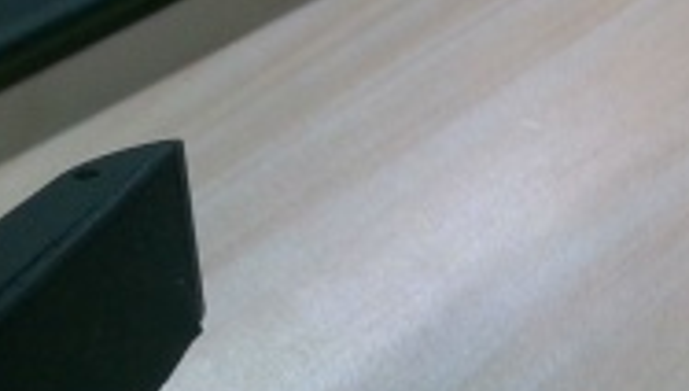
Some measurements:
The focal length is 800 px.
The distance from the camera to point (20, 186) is 16.9 centimeters.
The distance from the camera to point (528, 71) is 17.5 centimeters.
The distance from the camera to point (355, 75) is 17.7 centimeters.
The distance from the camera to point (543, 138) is 16.7 centimeters.
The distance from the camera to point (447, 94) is 17.3 centimeters.
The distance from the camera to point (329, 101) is 17.4 centimeters.
